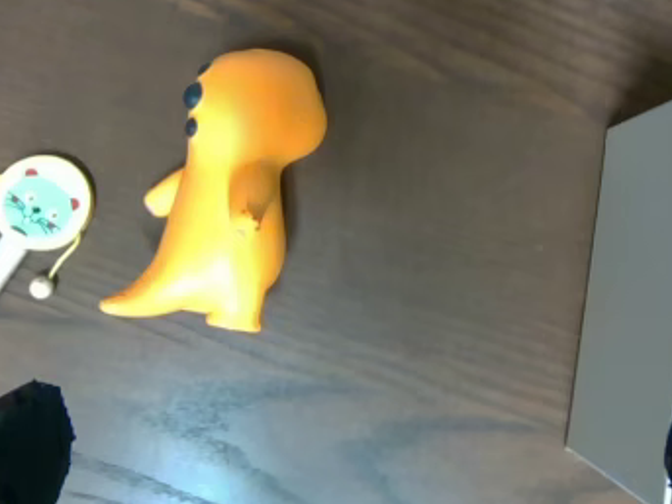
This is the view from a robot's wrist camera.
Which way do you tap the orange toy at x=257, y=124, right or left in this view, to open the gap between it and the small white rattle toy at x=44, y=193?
right
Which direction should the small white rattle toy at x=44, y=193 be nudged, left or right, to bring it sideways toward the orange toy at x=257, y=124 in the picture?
right
